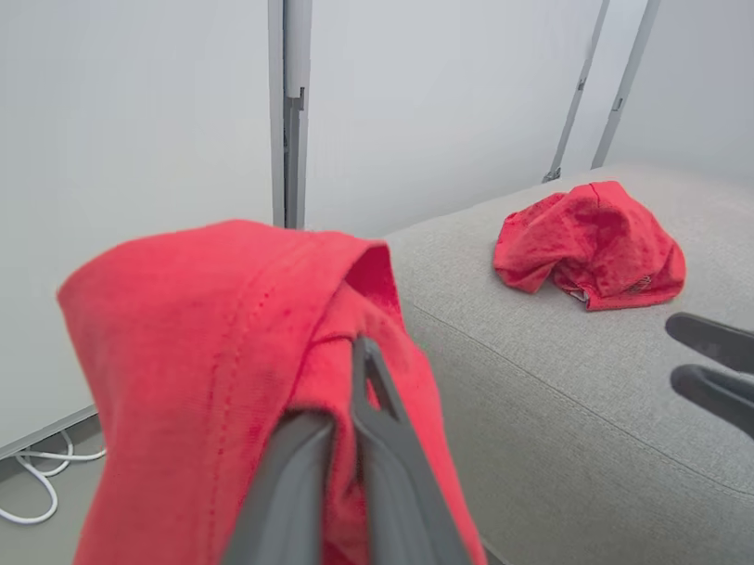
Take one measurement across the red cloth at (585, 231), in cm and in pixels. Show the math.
Physical size ~ 12.8 cm
Opposite edges: (581, 185), (593, 310)
Size in pixels = sqrt((593 - 581)**2 + (310 - 185)**2) = 126 px
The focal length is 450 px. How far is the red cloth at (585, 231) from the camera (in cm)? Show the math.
Distance = focal length * physical size / size in pixels = 450 * 12.8 / 126 = 45.7 cm
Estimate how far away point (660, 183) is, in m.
0.877
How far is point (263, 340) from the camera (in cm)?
8.5
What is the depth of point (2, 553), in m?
0.578
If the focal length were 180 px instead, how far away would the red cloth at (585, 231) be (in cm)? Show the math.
Distance = focal length * physical size / size in pixels = 180 * 12.8 / 126 = 18.3 cm
